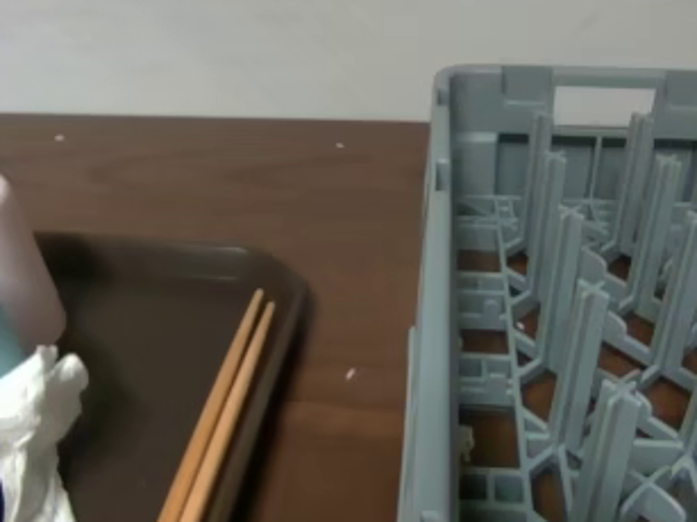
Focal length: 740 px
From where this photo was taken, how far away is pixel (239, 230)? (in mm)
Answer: Depth: 466 mm.
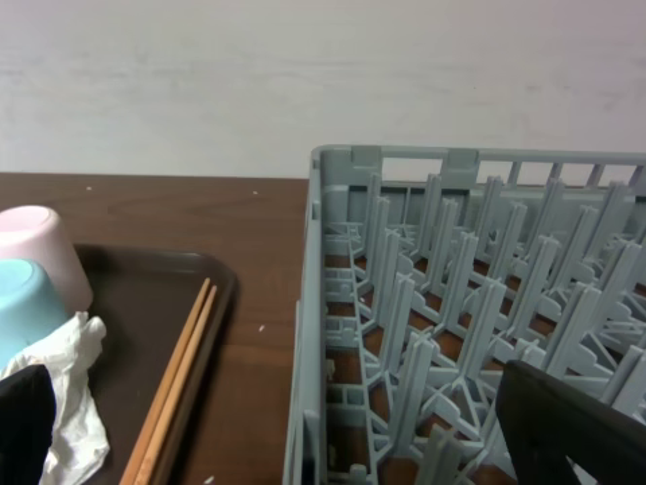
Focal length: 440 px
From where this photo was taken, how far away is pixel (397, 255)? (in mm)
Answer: Depth: 308 mm.
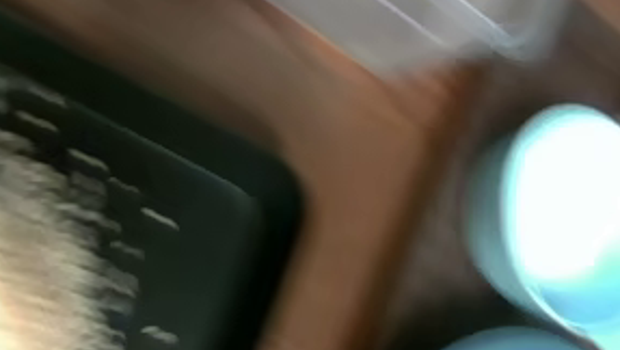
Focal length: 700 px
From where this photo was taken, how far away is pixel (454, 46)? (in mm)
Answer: Depth: 327 mm.
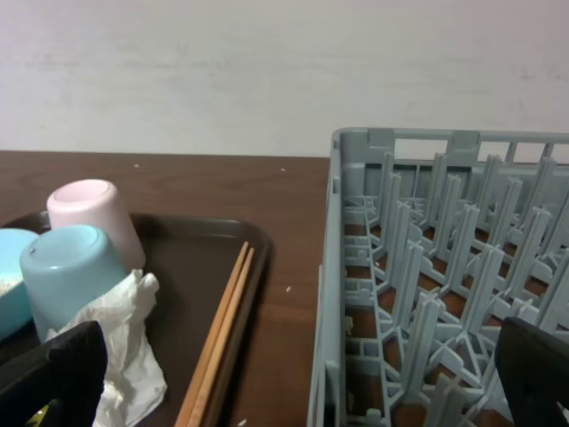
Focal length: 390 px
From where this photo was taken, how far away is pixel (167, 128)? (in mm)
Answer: Depth: 611 mm.
